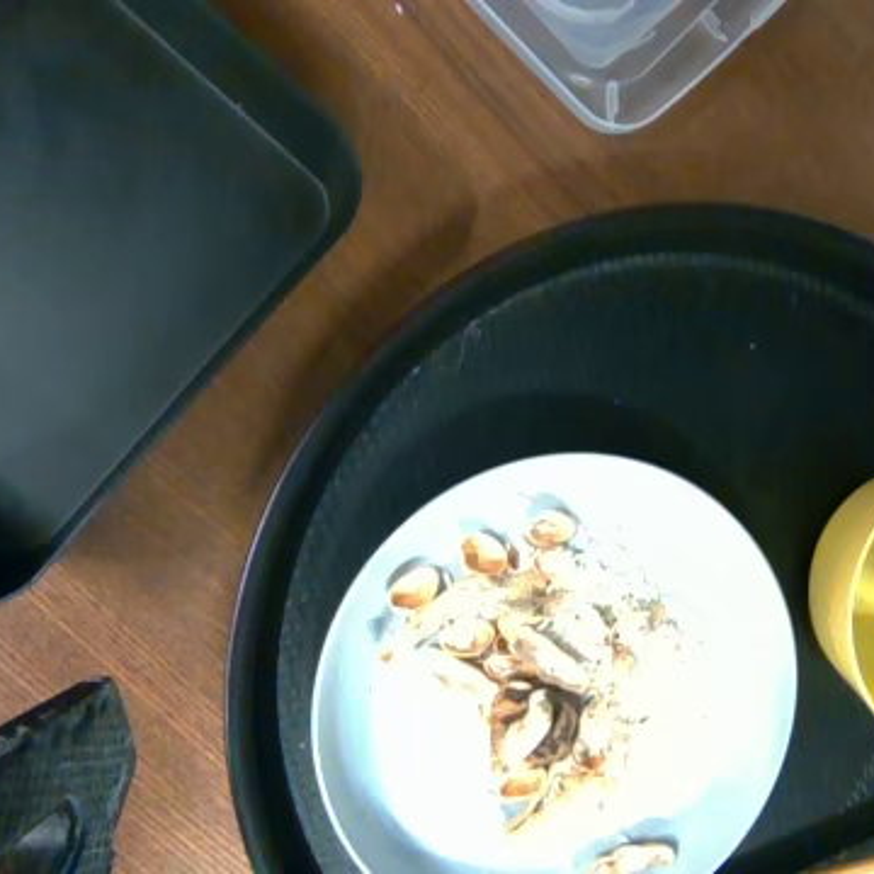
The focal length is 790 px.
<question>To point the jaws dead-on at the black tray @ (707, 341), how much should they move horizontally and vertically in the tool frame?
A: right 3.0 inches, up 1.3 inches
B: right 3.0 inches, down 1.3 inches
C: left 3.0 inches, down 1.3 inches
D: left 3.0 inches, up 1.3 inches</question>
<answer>B: right 3.0 inches, down 1.3 inches</answer>
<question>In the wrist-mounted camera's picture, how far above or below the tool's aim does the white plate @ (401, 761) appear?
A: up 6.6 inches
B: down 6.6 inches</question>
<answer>B: down 6.6 inches</answer>
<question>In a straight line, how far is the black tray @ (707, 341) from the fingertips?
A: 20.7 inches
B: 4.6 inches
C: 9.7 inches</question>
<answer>C: 9.7 inches</answer>
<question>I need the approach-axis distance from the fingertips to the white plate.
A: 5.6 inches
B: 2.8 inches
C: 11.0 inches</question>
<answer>A: 5.6 inches</answer>
